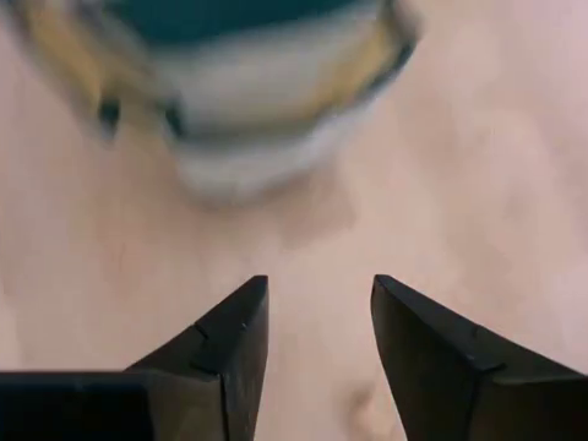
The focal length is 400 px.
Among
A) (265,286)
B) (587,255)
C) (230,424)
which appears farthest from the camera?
(587,255)

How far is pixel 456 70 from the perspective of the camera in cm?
27.7

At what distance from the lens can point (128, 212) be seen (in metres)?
0.215

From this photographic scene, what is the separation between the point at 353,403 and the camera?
0.210 meters

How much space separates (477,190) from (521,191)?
0.031 metres

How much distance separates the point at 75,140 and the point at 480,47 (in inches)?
10.85

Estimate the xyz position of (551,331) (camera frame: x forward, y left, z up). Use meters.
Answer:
(0.240, -0.154, -0.066)

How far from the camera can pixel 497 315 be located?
237 mm

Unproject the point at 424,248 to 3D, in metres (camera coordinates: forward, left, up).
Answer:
(0.240, -0.078, -0.016)

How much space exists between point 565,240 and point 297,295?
178 millimetres

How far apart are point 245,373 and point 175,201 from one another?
16.2 centimetres

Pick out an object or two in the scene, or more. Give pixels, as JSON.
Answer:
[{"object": "bag", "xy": [252, 110]}]

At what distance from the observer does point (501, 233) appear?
0.251 metres

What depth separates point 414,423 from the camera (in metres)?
0.081

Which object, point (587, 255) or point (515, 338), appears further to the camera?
point (587, 255)

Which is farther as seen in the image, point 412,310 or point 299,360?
point 299,360

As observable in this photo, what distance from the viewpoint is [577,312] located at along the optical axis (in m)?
0.247

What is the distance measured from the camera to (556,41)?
29.9 cm
